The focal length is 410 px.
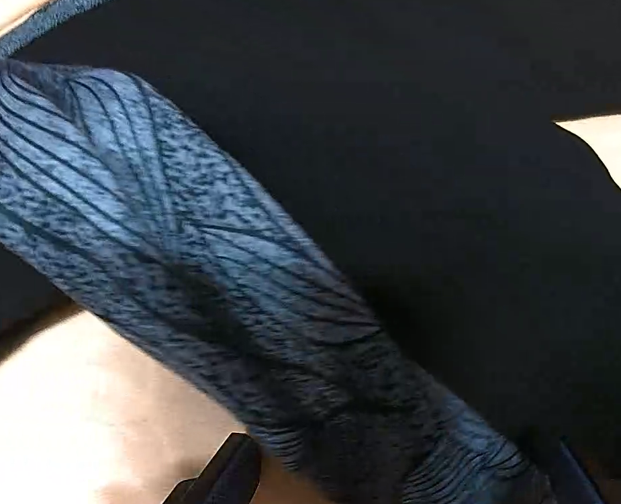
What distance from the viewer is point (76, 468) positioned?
0.122 metres

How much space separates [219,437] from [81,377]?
5.8 cm

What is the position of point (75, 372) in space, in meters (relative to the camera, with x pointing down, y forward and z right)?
(0.039, 0.133, -0.091)

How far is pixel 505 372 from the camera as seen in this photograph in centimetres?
12.9

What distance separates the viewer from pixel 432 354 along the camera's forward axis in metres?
0.130

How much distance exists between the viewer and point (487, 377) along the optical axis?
0.419ft

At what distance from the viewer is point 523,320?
0.442ft

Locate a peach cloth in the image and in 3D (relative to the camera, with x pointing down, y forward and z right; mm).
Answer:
(64, 438), at (63, 125, -98)

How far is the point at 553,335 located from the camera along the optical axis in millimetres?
133

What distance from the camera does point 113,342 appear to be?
0.137 meters

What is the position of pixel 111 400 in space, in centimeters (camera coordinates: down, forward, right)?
(4.9, 13.1, -7.5)

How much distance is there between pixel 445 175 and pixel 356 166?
0.112 ft

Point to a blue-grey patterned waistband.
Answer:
(199, 243)

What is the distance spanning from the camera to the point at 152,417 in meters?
0.130

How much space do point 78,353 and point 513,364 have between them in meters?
0.161
